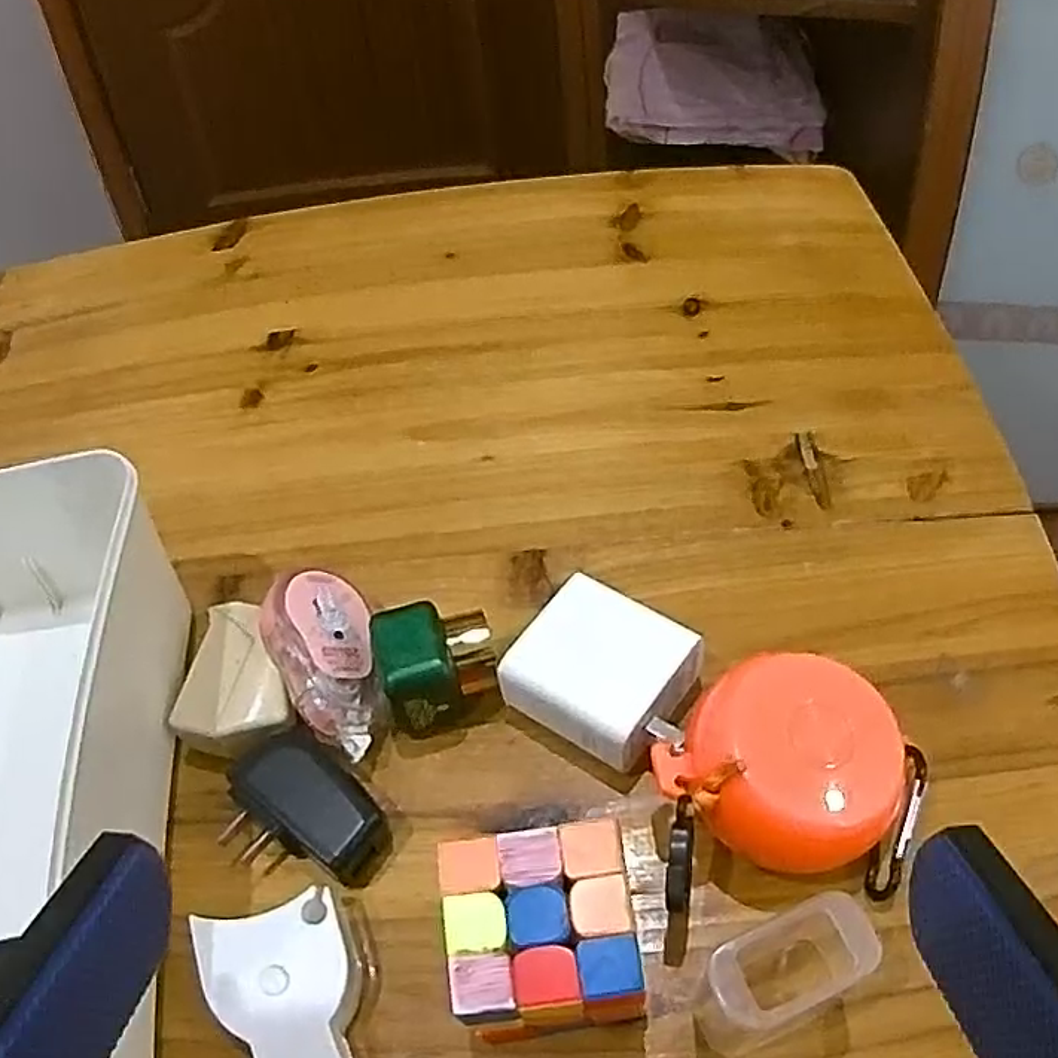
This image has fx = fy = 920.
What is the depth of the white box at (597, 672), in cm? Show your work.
Actual span ≈ 5.7 cm
Edges: (559, 736), (640, 602)
Apparent span = √((640 − 559)² + (736 − 602)²) = 157 px
Distance from the camera = focal length × actual span / apparent span = 920 × 5.7 / 157 = 33.4 cm
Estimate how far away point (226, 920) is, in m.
0.288
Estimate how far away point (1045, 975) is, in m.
0.075
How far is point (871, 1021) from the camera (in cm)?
26.6
